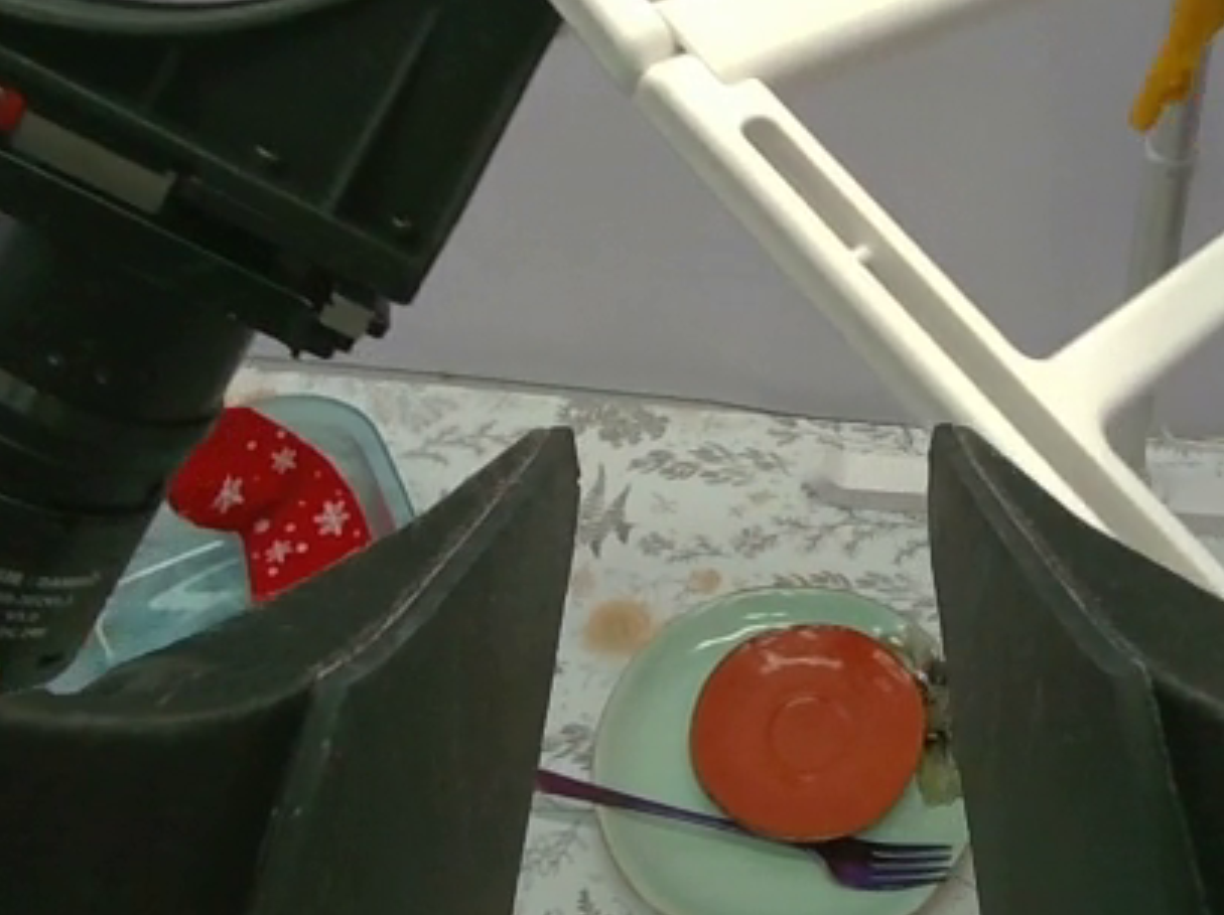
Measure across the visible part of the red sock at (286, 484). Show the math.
Real size ≈ 7.3 cm
Opposite edges: (232, 534), (322, 453)
Apparent size = √((322 - 232)² + (534 - 453)²) = 121 px
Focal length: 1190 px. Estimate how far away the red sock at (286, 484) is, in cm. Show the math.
Distance = focal length × real size / apparent size = 1190 × 7.3 / 121 = 71.8 cm
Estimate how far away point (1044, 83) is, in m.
0.643
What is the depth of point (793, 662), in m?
0.629
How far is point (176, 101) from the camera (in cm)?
22.7
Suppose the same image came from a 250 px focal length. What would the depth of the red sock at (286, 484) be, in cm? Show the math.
Distance = focal length × real size / apparent size = 250 × 7.3 / 121 = 15.1 cm
